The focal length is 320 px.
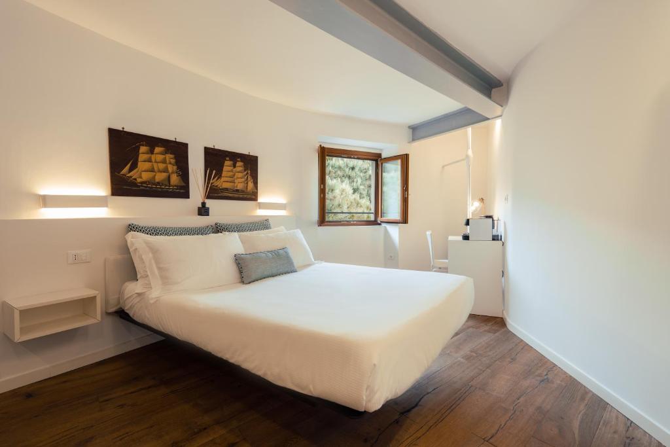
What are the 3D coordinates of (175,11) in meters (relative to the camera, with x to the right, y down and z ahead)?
(-1.14, -1.52, 2.26)

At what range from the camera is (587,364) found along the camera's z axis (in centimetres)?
220

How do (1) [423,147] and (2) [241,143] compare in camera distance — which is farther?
(1) [423,147]

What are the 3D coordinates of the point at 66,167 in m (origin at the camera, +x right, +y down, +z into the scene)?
(-2.04, -0.42, 2.40)

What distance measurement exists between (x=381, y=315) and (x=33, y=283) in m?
2.40

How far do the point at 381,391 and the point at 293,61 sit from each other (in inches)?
112

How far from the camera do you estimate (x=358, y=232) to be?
520cm

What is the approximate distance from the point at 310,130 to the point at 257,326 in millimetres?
3399

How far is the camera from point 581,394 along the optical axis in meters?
2.09

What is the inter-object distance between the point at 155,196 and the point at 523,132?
3.60 m

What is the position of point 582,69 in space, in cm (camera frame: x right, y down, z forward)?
(178, -110, 227)

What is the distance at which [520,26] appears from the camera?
2.49 metres

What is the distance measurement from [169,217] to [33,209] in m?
0.92

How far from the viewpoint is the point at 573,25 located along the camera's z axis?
7.73ft

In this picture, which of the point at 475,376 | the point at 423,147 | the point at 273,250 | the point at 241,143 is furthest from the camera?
the point at 423,147

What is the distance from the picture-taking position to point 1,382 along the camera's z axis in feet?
6.75

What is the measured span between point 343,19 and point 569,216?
2.15 metres

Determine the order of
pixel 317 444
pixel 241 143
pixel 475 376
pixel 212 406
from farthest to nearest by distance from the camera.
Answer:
pixel 241 143 → pixel 475 376 → pixel 212 406 → pixel 317 444

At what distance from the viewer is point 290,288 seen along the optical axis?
2.37 m

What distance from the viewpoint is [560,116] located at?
2.52 meters

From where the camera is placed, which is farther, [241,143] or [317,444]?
[241,143]

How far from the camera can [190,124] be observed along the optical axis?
3219 millimetres
